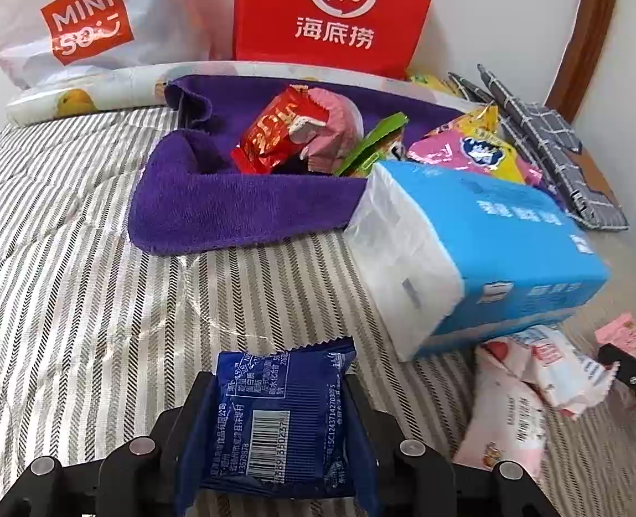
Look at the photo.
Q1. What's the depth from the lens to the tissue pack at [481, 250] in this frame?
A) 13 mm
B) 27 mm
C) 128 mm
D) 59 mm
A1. C

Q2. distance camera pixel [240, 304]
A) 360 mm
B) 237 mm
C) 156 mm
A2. C

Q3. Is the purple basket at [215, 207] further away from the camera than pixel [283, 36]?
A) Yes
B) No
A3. B

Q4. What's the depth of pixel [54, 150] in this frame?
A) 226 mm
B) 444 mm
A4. A

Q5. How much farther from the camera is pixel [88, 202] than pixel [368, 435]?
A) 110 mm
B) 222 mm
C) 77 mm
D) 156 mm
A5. A

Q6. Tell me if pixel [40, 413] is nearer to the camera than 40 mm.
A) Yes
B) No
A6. B

